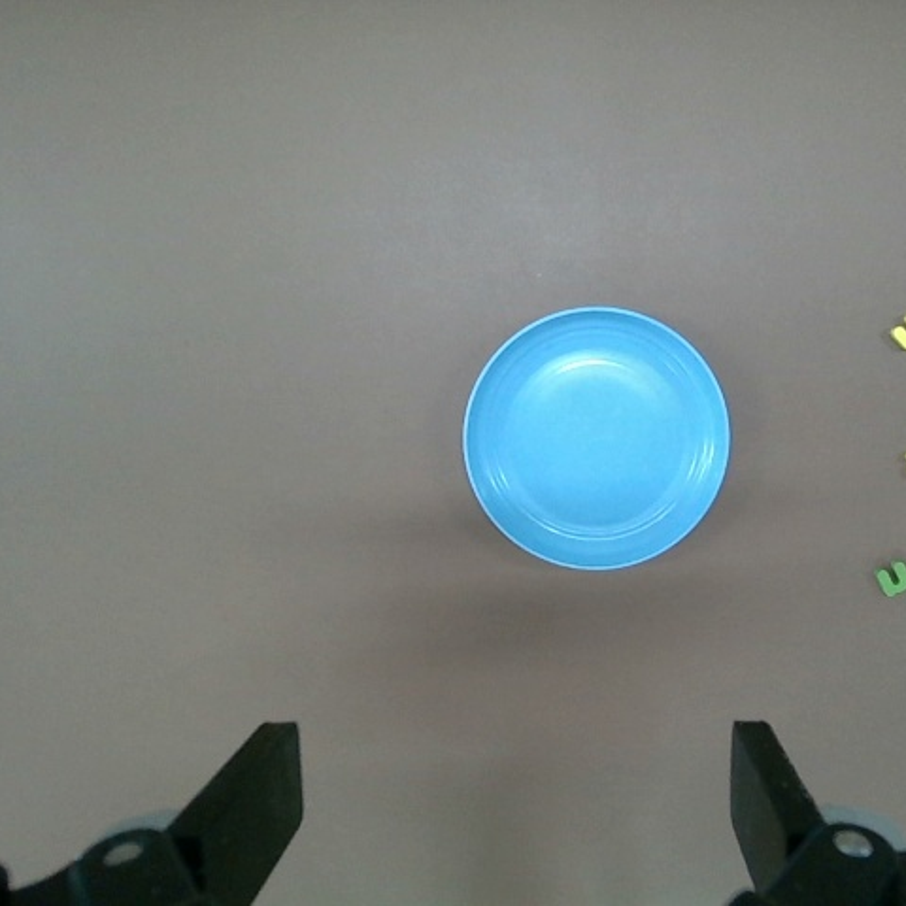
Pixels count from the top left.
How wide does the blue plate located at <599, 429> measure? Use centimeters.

It's about 19.6 cm across.

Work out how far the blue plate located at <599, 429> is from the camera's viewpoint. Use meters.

Somewhere near 0.563 m.

